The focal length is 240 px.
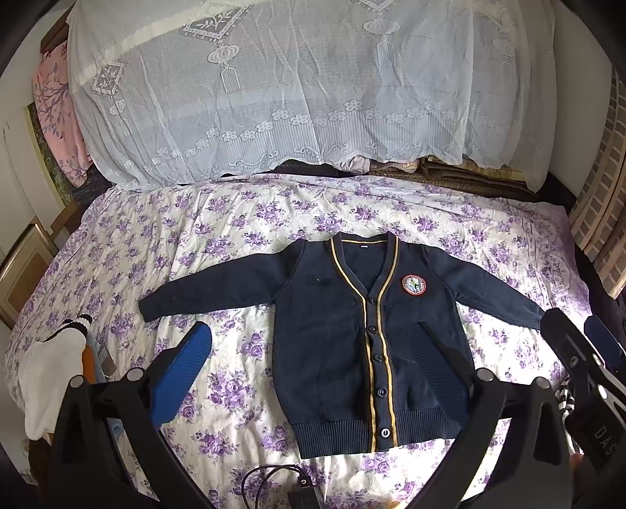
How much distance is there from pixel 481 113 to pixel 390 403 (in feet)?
2.51

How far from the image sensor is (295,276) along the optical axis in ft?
1.54

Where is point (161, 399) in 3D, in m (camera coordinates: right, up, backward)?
(-0.053, -0.051, -0.063)

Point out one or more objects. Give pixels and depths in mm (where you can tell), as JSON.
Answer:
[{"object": "white lace cover", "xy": [294, 90]}, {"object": "black cable", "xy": [259, 488]}, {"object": "small navy cardigan", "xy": [333, 352], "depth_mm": 363}, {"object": "flowered bedsheet", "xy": [234, 243], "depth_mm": 548}]

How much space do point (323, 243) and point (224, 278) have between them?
22.7cm

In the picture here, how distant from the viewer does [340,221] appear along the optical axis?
59.1 cm

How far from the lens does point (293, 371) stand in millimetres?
341

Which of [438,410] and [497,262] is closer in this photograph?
[438,410]

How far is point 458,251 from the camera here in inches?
19.92

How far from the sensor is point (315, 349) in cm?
36.9

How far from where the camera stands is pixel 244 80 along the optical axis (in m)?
0.55

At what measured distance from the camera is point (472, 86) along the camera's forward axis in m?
0.43

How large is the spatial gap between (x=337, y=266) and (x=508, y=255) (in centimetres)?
47.9

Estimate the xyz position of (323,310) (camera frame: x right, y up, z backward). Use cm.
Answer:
(2.4, -9.6, -42.2)

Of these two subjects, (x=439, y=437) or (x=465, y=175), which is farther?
(x=465, y=175)

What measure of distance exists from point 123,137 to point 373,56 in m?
0.90

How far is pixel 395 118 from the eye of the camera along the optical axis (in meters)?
0.57

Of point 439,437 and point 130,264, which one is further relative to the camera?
point 130,264
